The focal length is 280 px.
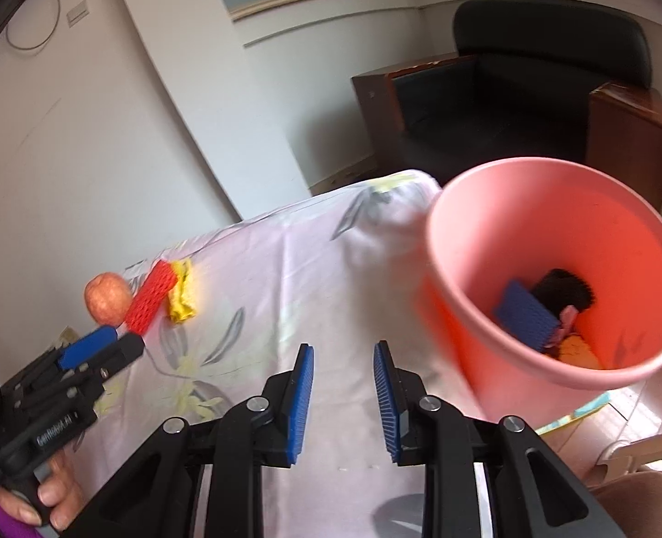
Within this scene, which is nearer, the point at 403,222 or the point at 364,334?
the point at 364,334

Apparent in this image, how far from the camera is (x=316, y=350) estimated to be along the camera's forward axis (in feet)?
0.65

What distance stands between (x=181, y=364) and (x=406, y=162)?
765 mm

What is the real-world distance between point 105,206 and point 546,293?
4.076ft

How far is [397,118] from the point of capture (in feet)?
2.40

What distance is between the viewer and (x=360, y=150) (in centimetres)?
131.6

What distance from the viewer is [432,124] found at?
73.4 cm

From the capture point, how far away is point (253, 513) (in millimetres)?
41

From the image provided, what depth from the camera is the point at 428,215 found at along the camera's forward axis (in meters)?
0.19

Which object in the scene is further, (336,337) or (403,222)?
(403,222)

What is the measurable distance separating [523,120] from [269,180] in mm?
878

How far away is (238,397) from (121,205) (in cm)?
101.6

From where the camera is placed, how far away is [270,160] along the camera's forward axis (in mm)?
922

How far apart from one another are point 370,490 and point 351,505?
0.01m

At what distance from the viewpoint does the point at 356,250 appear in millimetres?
251

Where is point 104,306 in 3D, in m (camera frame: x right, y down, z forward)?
(-0.315, 0.048, 0.297)

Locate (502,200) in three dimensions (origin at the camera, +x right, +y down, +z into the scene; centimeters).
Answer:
(16.6, -6.9, 23.5)

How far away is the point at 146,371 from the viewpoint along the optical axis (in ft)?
0.80

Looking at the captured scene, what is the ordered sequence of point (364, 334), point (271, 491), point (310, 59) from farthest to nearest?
point (310, 59) > point (364, 334) > point (271, 491)

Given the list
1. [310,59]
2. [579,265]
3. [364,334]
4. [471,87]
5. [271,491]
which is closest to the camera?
[271,491]

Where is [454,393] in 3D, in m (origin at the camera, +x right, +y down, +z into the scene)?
(0.068, 0.068, 0.135)

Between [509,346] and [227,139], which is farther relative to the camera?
[227,139]

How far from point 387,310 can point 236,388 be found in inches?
5.11
